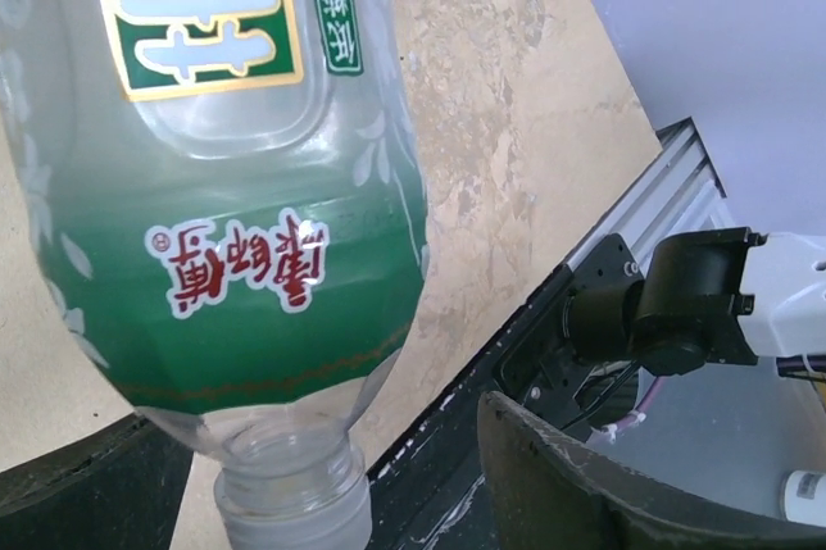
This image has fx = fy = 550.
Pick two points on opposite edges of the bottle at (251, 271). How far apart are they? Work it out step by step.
Real size ≈ 5.2 cm
Edges: (59, 307), (424, 239)
Size in pixels = √((424 - 59)² + (307 - 239)²) = 371 px
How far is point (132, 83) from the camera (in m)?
0.07
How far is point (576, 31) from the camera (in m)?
0.52
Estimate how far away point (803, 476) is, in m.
0.61
